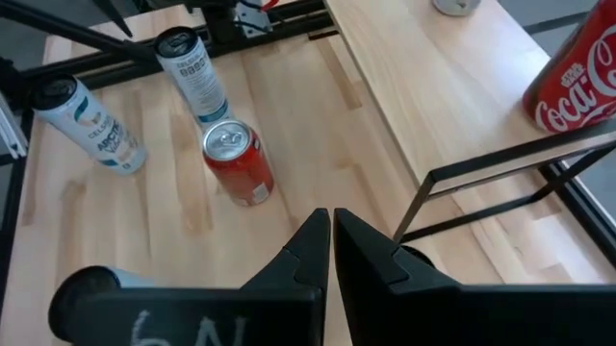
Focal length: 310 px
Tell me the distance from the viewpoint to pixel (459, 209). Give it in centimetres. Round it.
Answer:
41
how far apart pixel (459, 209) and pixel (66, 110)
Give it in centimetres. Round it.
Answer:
49
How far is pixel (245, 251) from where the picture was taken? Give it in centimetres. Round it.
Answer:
40
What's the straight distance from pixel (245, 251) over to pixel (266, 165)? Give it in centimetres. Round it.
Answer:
11
